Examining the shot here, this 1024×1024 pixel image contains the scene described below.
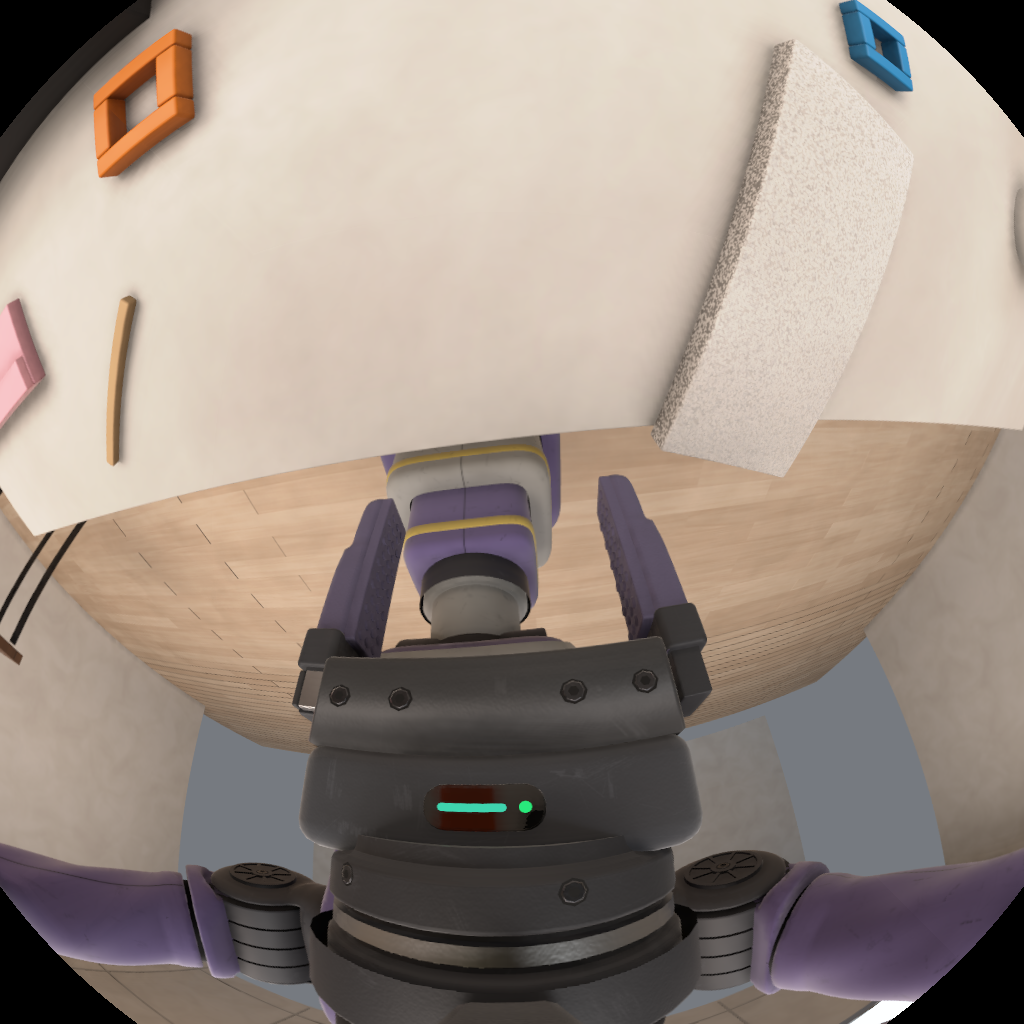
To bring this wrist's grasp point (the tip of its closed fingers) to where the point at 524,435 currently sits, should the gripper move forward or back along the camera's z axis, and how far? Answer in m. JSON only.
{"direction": "forward", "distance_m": 0.098}

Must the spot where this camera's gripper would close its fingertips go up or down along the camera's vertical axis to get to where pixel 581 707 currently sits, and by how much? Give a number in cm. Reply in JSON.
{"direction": "down", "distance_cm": 3.6}

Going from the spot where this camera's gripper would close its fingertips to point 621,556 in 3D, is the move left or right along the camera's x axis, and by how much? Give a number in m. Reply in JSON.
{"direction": "right", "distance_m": 0.035}

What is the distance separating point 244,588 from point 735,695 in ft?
15.016

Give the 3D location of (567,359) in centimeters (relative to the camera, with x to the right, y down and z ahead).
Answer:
(3.0, -8.3, 19.6)

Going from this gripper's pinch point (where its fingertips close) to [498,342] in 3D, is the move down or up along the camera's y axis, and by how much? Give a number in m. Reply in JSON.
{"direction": "up", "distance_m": 0.087}

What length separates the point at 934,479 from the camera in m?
1.383

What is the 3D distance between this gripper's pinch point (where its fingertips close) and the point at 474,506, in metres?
0.287

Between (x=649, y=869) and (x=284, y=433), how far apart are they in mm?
260

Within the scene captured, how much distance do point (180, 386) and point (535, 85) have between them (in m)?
0.264

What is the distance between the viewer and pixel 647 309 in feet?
0.581

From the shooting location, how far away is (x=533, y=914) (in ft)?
0.088

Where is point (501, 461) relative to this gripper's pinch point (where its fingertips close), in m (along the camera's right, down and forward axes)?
(-0.007, -0.054, 0.296)

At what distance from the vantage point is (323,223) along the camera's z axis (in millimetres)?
132

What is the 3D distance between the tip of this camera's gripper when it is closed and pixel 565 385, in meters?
0.109

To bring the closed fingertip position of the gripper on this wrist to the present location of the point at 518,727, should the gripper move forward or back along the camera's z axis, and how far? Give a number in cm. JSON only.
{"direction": "back", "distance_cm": 7.3}

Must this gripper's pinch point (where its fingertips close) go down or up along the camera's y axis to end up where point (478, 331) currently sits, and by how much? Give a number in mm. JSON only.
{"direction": "up", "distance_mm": 91}

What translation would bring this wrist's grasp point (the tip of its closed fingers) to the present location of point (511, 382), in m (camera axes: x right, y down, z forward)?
(0.005, -0.069, 0.074)

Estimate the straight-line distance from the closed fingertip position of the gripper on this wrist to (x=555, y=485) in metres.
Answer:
0.451

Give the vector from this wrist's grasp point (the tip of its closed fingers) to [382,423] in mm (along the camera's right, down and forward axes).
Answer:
(-72, -50, 84)
